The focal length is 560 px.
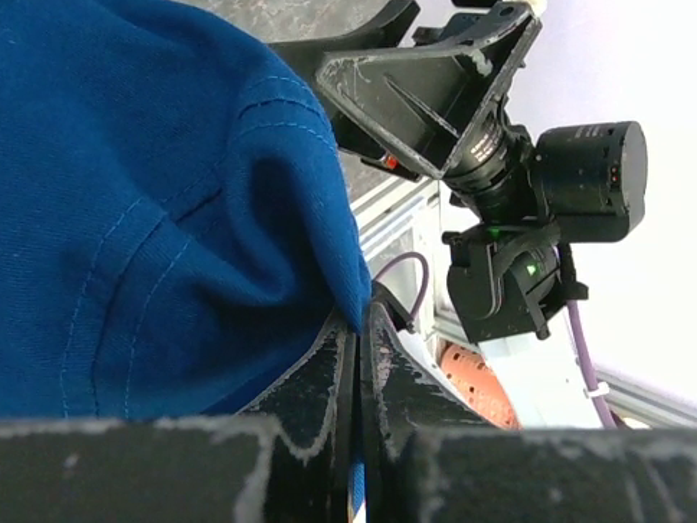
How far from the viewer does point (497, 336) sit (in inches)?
15.07

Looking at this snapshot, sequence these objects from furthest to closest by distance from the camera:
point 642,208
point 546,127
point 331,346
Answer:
point 546,127 > point 642,208 > point 331,346

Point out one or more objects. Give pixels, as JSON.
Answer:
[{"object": "blue hat", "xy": [85, 180]}]

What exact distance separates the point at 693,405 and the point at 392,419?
78.8 centimetres

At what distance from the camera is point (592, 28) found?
0.54 metres

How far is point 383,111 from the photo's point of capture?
257mm

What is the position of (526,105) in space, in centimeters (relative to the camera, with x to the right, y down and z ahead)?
(20.2, -17.7, 62.4)

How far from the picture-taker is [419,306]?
2.708 feet

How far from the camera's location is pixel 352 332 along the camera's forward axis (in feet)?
0.39

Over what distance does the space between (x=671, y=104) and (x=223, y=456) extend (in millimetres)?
613

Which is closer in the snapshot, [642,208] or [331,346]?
[331,346]

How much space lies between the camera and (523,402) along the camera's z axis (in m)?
0.40

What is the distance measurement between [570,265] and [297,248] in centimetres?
30.1

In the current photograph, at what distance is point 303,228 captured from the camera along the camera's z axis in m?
0.13

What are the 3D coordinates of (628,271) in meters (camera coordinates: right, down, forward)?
(0.336, 0.012, 0.661)

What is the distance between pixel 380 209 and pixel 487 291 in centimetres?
35.3

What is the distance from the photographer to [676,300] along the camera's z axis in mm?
642

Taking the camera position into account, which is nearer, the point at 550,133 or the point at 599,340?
the point at 550,133
